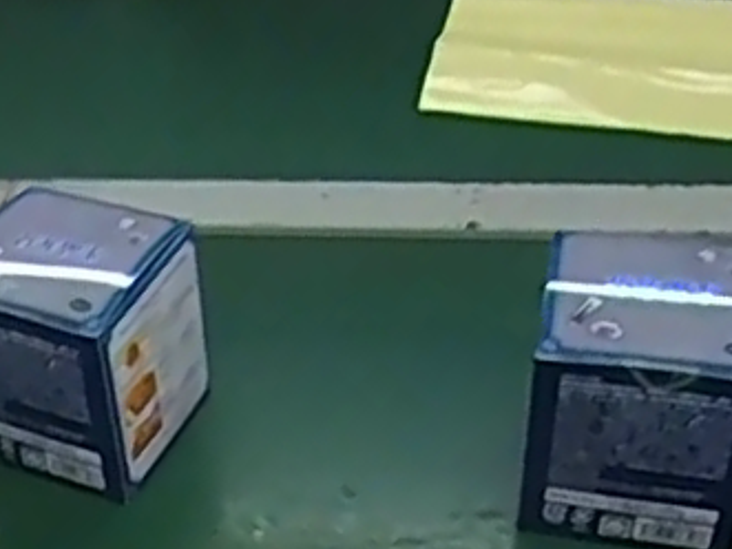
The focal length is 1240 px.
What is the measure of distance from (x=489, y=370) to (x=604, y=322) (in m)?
0.219

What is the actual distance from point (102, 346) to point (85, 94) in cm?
54.7

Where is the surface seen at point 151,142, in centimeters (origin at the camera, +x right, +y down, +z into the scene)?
(-17.1, -10.5, 99.0)

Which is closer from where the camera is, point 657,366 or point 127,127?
point 657,366

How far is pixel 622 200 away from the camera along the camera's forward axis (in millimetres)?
687

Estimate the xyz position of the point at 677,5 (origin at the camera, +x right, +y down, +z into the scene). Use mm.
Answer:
(198, -171, 839)

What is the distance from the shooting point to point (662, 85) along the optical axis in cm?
77.2

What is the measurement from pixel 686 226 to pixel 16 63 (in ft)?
1.797

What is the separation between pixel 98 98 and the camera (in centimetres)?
96.8

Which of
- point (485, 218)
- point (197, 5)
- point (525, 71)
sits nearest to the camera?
point (485, 218)

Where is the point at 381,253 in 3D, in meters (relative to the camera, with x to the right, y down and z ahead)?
(0.008, -0.011, 0.665)

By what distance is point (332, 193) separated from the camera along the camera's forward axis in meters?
0.697

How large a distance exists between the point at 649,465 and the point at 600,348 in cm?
5.2

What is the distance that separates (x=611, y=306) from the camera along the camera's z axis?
17.79 inches

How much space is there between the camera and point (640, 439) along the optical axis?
0.461 metres

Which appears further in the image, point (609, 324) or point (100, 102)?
point (100, 102)

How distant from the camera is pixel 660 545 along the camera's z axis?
488 mm

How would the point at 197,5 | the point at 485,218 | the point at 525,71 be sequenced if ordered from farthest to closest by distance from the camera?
the point at 197,5
the point at 525,71
the point at 485,218

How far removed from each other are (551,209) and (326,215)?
4.83 inches

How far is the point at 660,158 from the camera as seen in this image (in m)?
0.761

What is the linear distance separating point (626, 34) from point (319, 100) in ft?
0.723

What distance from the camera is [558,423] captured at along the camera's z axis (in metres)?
0.465

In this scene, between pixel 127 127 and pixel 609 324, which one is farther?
pixel 127 127
